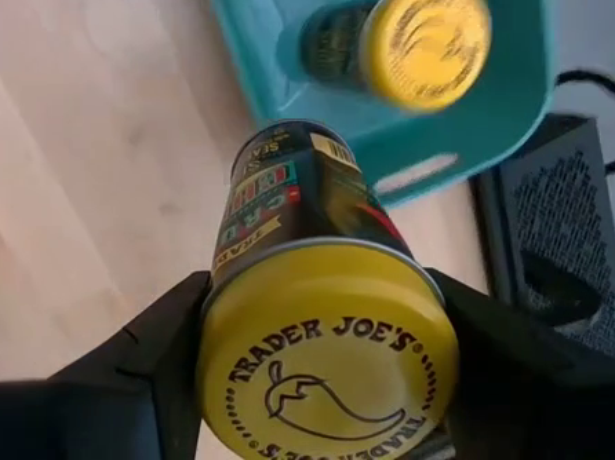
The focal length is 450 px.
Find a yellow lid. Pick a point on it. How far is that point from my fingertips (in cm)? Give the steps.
Where the fingertips would meet: pixel (314, 290), depth ≈ 10.9 cm
Yellow lid: pixel (327, 364), depth ≈ 7.6 cm
Ahead = object depth − fingertip depth = 7.6 − 10.9 = -3.3 cm
Right of the fingertips ≈ -0.1 cm
Down from the fingertips ≈ 0.7 cm
Distance = √(ahead² + right² + down²) = √((-3.3)² + (-0.1)² + 0.7²) = 3.4 cm
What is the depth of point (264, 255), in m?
0.08
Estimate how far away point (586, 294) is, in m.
0.36
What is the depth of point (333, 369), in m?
0.08
